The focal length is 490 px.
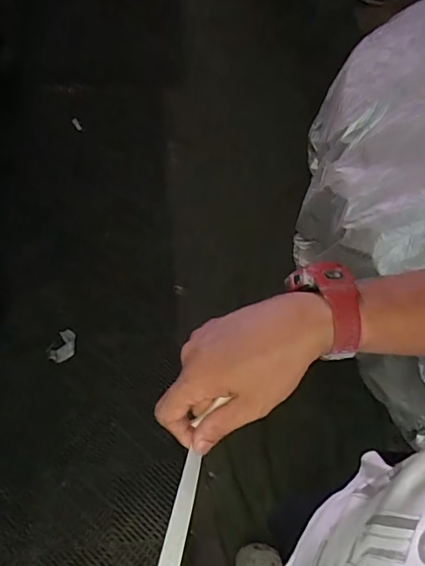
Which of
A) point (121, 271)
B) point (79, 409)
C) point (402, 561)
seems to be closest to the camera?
point (402, 561)

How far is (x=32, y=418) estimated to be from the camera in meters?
1.387

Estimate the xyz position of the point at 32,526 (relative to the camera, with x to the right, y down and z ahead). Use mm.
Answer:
(-472, 638, 1257)

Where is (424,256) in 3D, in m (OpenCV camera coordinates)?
(0.513, -0.063, 1.215)

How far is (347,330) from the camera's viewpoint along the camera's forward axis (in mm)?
379

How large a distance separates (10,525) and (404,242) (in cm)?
124.8

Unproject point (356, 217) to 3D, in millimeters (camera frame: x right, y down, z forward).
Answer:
(382, -173, 1323)

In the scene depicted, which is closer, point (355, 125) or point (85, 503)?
point (85, 503)

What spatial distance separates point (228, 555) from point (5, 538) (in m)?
0.589

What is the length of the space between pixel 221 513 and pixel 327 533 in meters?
1.074

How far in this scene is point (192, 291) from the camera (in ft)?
5.623

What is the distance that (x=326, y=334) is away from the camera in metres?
0.370

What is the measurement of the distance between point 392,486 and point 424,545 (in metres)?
0.065

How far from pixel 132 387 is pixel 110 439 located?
0.171 metres

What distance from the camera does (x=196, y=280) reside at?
176.9 centimetres

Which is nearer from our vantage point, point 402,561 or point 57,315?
point 402,561

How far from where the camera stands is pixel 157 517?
4.335 ft

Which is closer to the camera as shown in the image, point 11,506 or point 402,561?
point 402,561

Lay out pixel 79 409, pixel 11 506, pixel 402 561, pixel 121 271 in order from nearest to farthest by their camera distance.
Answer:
pixel 402 561, pixel 11 506, pixel 79 409, pixel 121 271

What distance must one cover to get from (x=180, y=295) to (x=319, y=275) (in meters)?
1.314

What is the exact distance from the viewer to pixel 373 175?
1.315m

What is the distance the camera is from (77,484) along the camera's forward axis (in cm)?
133.3

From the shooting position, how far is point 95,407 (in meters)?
1.464
